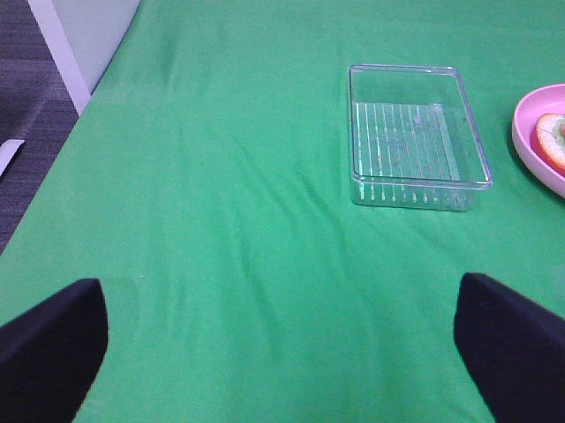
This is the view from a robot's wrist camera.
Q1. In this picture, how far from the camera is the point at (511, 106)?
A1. 56.6 cm.

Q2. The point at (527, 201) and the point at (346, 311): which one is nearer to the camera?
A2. The point at (346, 311).

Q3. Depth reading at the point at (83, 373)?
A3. 10.7 cm.

